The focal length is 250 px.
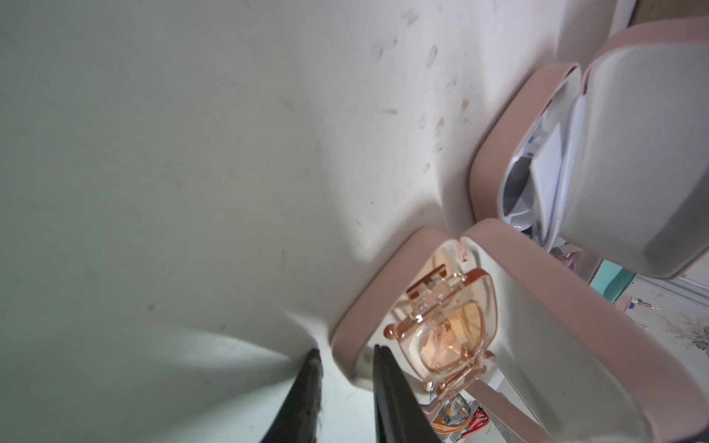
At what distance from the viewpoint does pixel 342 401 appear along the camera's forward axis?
0.118m

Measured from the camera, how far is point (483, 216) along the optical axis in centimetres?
11.6

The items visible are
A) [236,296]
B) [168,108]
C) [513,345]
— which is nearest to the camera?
[168,108]

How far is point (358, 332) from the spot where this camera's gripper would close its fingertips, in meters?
0.016

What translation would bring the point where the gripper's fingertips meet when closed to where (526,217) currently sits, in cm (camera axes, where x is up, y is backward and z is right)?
(5.1, -4.0, 9.5)

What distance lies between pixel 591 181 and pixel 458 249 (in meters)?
0.115

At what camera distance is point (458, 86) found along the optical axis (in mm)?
80

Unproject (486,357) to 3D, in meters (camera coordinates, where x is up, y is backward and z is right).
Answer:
(-0.067, -0.128, 0.070)

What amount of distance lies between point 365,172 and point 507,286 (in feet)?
0.218

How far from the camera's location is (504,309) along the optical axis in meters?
0.101

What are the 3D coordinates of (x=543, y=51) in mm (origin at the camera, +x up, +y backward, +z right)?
(66, -105, 82)

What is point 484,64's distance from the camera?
0.272ft

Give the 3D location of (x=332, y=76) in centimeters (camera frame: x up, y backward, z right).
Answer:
(3.0, -5.6, -0.4)

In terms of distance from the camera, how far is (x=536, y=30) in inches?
3.76

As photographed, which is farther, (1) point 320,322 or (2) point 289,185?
(1) point 320,322

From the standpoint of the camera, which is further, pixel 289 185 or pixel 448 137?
pixel 448 137

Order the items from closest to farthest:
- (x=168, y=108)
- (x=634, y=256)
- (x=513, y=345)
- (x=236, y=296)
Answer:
(x=168, y=108) < (x=236, y=296) < (x=513, y=345) < (x=634, y=256)

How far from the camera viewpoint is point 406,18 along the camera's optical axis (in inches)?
2.37

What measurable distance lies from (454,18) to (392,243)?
6.6 centimetres

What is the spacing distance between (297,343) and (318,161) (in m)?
0.058

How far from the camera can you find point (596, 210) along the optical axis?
15.7 cm

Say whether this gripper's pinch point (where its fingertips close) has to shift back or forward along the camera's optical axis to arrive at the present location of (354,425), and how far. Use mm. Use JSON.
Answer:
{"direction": "forward", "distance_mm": 42}

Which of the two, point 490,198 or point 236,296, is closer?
point 236,296

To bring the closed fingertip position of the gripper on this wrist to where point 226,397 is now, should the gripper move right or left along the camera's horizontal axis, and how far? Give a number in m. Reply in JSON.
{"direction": "left", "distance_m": 0.037}

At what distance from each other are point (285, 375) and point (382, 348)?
3.5 cm

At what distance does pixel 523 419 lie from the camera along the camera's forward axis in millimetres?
173

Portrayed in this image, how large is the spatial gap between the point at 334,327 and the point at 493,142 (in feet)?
0.303
